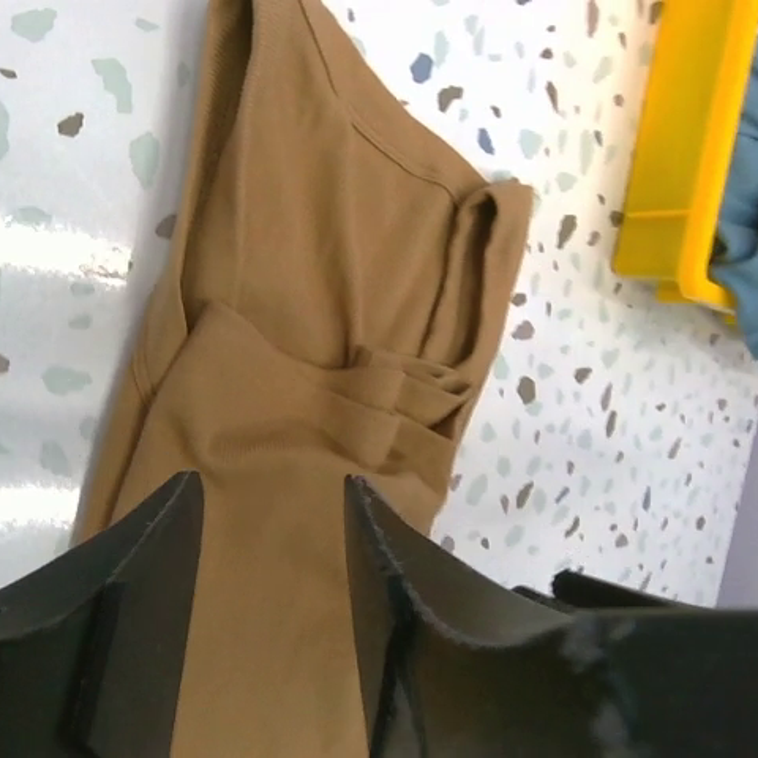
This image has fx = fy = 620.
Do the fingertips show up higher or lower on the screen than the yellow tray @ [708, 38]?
lower
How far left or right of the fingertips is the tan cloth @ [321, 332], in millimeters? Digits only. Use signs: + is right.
16
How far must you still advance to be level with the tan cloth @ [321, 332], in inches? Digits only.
4.7
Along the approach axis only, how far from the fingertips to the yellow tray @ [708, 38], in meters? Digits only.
0.321
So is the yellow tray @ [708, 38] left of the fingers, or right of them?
right
